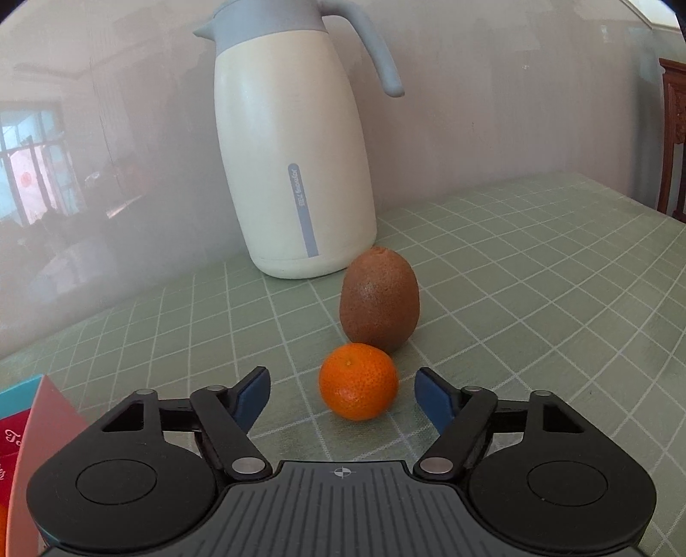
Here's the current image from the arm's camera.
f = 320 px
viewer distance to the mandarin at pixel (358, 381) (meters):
0.138
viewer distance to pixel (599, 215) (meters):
0.300
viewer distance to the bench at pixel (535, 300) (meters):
0.204
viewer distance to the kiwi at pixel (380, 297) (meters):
0.164
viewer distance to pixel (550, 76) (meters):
0.376
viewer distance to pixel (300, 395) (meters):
0.175
